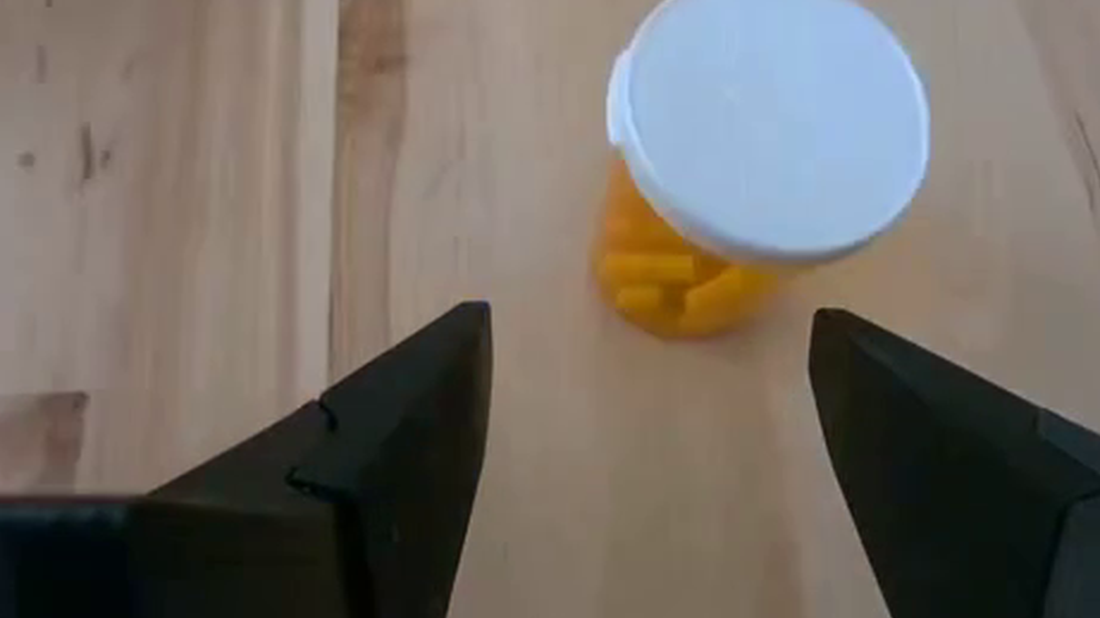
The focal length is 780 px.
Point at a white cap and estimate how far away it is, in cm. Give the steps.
Position in the image: (771, 113)
Edges: (638, 31), (904, 209)
Span in pixels = √((904 − 638)² + (209 − 31)²) = 320 px
Physical span ≈ 4.7 cm
Distance from the camera = focal length × physical span / span in pixels = 780 × 4.7 / 320 = 11.5 cm
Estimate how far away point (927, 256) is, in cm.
18.7
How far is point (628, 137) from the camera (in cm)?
11.4
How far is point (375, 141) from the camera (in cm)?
17.7
